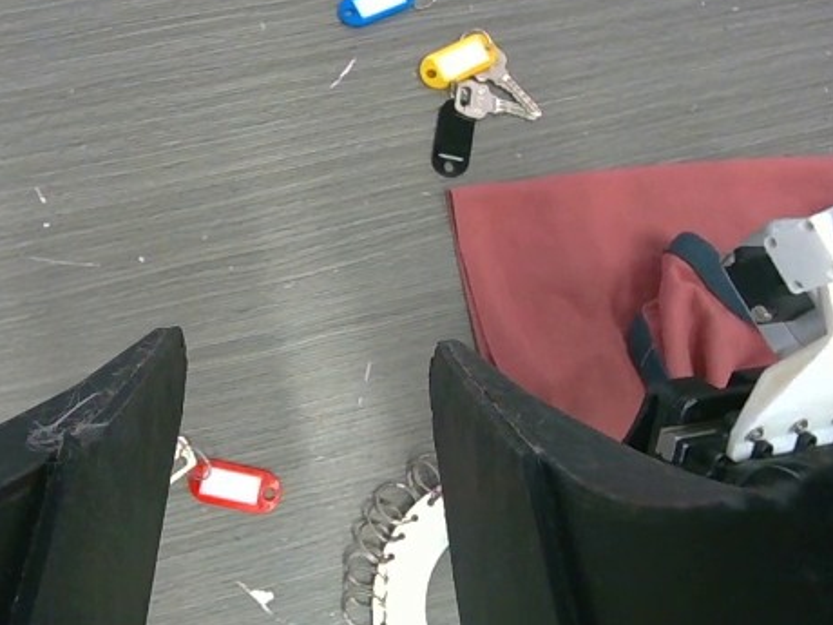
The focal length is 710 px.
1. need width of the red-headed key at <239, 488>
2.3 cm
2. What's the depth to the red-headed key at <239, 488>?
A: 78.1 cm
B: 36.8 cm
B
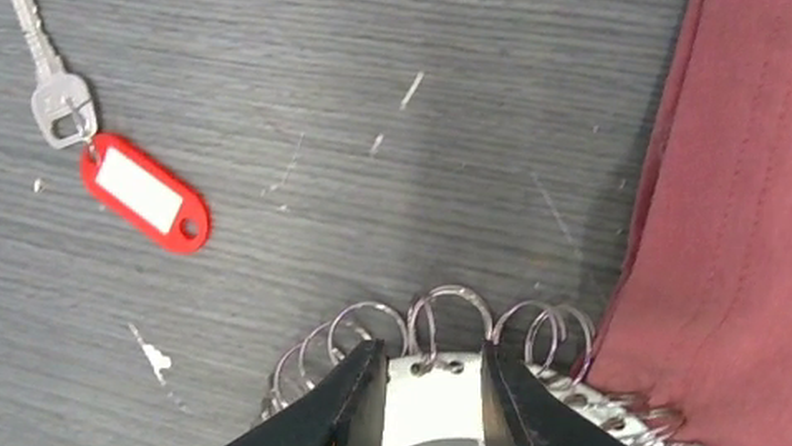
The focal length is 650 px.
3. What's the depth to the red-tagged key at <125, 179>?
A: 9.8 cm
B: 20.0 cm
B
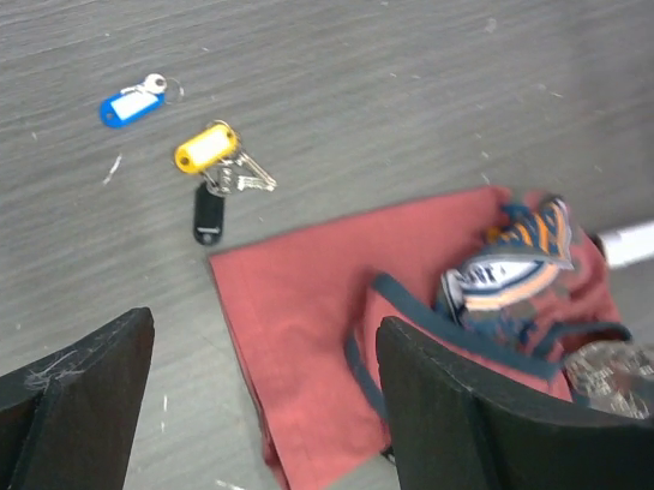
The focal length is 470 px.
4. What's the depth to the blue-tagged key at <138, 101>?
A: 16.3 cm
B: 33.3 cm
B
